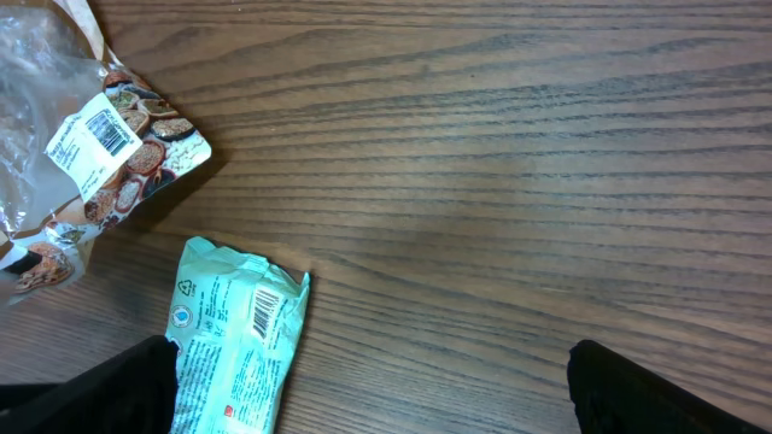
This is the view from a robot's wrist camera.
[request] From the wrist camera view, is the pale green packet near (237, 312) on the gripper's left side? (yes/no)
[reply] yes
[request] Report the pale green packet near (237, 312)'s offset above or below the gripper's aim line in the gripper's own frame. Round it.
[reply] 6 centimeters down
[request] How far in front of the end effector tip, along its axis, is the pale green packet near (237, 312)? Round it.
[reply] approx. 10 centimeters
